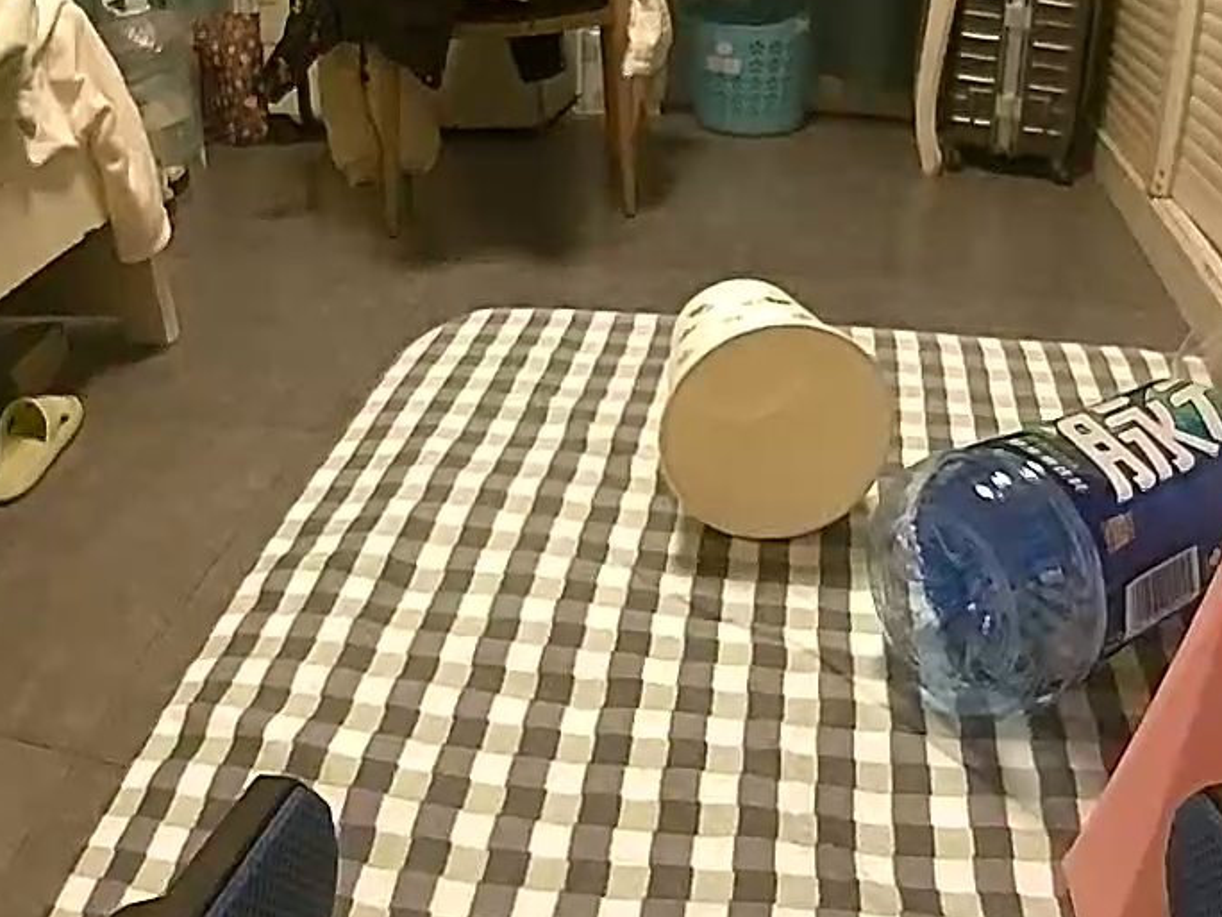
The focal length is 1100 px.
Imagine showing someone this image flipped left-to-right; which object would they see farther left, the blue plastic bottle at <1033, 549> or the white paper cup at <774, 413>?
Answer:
the blue plastic bottle
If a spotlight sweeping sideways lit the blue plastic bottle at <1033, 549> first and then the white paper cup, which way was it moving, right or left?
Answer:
left
